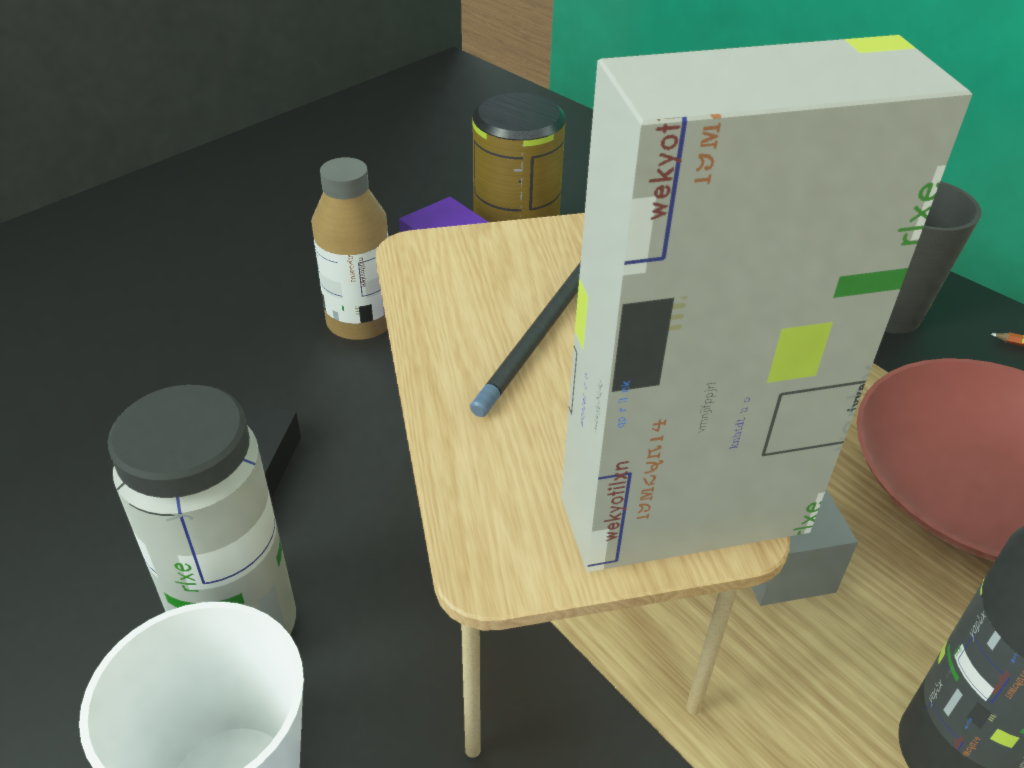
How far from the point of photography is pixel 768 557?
1.180ft

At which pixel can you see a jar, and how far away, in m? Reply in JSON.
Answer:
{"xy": [200, 501], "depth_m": 0.394}

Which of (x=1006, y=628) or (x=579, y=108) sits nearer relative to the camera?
(x=1006, y=628)

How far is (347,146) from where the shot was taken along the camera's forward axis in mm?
876

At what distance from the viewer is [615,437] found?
305 millimetres

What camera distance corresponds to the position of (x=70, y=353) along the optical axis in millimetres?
659

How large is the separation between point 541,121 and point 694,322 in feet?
1.378

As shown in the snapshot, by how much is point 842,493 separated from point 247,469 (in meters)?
0.358

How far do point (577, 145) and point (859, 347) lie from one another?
0.623m

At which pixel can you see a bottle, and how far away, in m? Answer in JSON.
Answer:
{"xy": [349, 250], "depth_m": 0.624}

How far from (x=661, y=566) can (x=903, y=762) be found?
198mm

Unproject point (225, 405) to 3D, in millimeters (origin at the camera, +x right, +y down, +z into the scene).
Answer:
(-124, 9, 411)

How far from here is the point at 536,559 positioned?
357 millimetres

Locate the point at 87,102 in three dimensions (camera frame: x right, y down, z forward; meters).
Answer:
(-0.346, -0.230, 0.776)

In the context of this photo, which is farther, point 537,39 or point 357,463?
point 537,39

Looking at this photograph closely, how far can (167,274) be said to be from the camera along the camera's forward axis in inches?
28.64

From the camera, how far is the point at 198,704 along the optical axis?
44.0cm

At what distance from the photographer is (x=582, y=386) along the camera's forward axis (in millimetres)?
320

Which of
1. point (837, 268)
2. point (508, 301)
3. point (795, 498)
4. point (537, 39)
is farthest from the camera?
point (537, 39)
